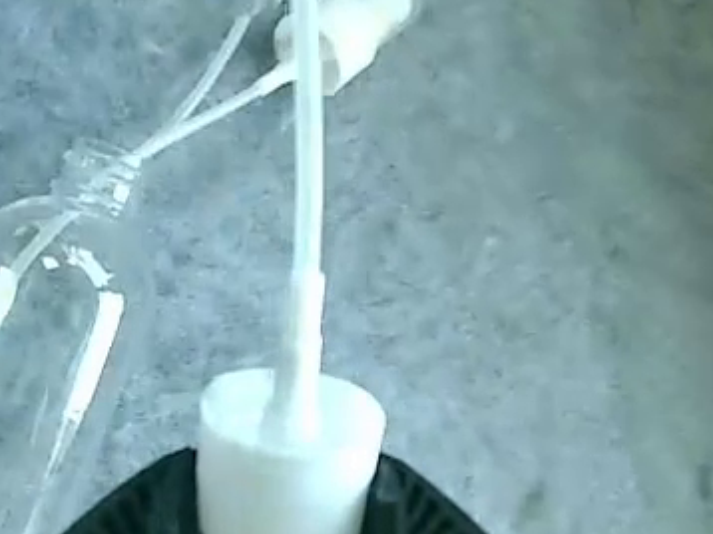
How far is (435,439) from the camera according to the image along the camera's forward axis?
0.298m

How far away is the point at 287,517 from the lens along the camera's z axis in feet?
0.365

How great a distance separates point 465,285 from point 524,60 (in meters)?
0.080

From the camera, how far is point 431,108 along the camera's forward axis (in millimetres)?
288

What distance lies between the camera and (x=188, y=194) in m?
0.235

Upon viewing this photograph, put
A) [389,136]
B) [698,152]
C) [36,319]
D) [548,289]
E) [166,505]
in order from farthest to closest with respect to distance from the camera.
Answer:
1. [698,152]
2. [548,289]
3. [389,136]
4. [36,319]
5. [166,505]

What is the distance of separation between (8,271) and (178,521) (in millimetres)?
114

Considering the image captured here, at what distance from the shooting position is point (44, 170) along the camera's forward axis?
211 mm

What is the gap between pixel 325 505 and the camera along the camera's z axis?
111 mm

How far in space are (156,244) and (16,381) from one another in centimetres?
4.9

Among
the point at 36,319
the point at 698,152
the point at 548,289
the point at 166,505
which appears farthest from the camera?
the point at 698,152

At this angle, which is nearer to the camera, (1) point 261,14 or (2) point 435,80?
(1) point 261,14

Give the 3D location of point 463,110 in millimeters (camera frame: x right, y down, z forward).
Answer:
(35, -51, 297)

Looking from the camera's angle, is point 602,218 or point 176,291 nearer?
point 176,291

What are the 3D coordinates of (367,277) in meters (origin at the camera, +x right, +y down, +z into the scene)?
(0.003, 0.003, 0.275)

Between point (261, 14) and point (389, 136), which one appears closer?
point (261, 14)

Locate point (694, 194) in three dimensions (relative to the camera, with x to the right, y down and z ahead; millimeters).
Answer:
(140, -30, 381)

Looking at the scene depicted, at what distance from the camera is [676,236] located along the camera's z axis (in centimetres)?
37.6

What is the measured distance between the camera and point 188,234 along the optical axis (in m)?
0.236

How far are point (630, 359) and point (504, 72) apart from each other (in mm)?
131

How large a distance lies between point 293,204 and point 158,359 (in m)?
0.059

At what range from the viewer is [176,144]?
0.763 feet

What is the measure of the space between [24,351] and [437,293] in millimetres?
135
